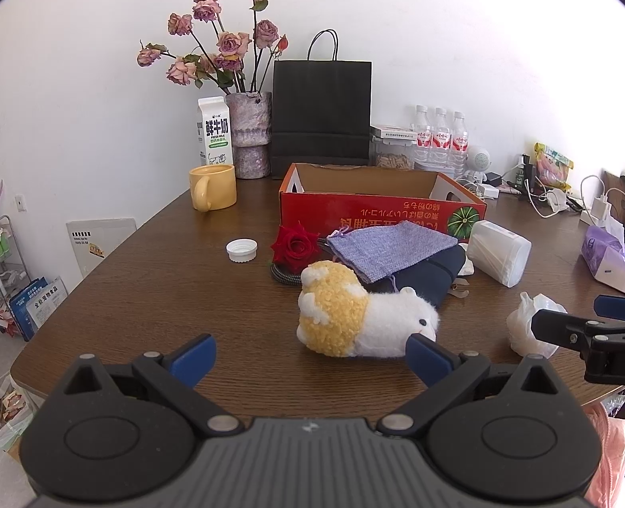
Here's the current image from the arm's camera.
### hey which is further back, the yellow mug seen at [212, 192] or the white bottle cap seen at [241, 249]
The yellow mug.

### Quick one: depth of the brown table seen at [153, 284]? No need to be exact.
About 13in.

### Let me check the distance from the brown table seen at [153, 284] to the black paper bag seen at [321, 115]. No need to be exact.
About 23in.

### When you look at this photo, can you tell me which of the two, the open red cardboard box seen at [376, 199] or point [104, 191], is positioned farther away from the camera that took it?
Point [104, 191].

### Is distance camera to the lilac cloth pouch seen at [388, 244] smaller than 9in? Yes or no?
No.

